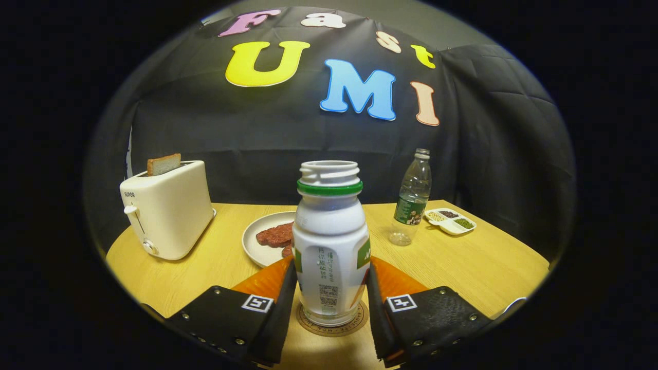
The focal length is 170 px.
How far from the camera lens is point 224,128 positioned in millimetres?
425

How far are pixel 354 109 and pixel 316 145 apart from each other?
223mm

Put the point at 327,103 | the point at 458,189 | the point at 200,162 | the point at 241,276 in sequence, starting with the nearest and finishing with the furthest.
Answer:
the point at 241,276 → the point at 200,162 → the point at 327,103 → the point at 458,189

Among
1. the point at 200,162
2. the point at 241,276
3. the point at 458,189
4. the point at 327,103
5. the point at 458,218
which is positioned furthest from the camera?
the point at 458,189

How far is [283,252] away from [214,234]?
0.622 feet

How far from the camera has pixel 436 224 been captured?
15.62 inches

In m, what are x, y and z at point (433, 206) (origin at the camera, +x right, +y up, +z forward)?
(0.386, -0.064, 0.573)

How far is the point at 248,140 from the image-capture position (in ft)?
1.54

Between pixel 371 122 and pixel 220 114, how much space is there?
558 millimetres

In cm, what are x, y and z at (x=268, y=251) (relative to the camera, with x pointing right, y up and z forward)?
(-12.0, -12.3, 27.2)

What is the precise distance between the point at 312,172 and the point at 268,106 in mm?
525

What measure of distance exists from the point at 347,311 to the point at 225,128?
0.60 metres

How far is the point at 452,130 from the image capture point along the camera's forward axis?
2.416 ft

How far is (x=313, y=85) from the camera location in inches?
19.10

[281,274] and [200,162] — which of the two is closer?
[281,274]

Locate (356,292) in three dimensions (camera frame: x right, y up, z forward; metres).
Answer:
(0.017, -0.090, 0.109)

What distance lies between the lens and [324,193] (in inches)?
3.47

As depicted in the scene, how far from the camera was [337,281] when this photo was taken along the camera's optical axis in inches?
3.73

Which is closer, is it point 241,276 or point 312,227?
point 312,227

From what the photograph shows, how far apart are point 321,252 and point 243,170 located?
0.51 meters

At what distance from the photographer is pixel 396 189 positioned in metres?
0.73

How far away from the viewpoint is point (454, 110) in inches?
27.48
